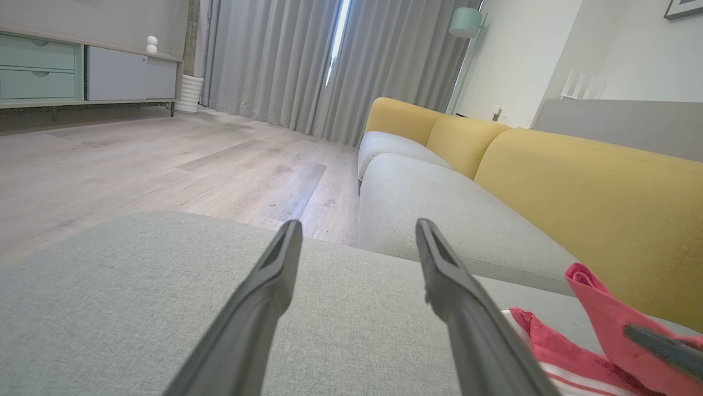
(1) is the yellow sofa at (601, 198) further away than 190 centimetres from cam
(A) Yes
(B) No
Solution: (B)
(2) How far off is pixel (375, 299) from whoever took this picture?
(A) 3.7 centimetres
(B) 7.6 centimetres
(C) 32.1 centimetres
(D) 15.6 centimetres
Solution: (C)
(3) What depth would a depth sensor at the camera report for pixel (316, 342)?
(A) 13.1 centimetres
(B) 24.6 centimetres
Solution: (B)
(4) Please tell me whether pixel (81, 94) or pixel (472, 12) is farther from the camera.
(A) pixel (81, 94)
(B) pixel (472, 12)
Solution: (B)
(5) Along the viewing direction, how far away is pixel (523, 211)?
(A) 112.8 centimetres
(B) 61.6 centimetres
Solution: (A)
